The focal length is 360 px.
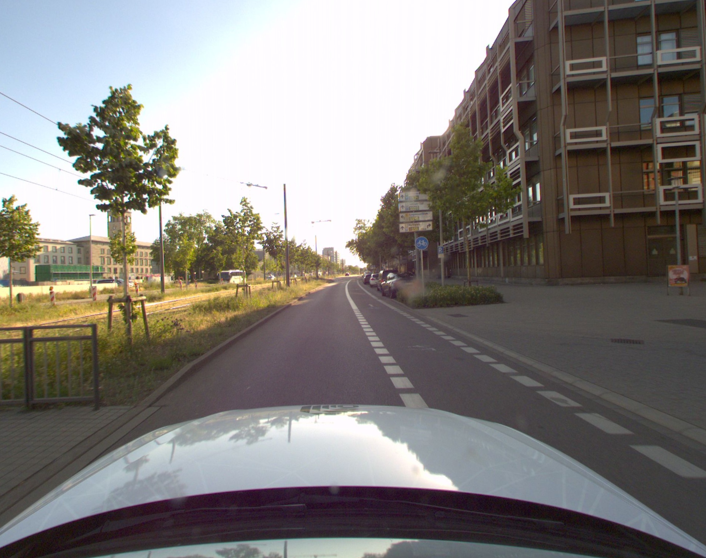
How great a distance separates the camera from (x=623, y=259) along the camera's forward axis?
23.8 meters

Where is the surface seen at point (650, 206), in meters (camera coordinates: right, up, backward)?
(17.54, 4.27, -22.67)

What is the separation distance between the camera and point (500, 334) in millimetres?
8561

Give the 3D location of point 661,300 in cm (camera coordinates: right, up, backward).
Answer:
(1127, -78, -1415)

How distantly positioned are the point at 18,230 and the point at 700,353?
77.5 ft

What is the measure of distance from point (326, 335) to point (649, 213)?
24.8m

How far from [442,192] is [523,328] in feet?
35.9

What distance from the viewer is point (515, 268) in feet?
97.1

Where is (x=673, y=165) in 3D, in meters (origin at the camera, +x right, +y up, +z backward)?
(19.80, 7.01, -23.80)

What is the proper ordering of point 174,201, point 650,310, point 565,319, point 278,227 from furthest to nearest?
point 278,227 > point 650,310 > point 565,319 > point 174,201

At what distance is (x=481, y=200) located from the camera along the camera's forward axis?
57.0 feet

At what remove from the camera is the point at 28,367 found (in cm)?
377

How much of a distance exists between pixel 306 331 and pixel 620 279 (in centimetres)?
2314

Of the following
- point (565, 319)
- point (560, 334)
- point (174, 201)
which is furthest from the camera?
point (565, 319)

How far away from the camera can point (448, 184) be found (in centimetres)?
1701

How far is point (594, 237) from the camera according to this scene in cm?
2382

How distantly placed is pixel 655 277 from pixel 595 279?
11.3ft

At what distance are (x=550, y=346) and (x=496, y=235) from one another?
1114 inches

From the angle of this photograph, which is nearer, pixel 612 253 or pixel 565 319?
pixel 565 319

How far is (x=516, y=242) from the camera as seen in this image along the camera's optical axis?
3204cm

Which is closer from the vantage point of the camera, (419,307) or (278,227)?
(419,307)

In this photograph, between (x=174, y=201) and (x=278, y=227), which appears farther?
(x=278, y=227)

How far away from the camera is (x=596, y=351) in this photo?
263 inches
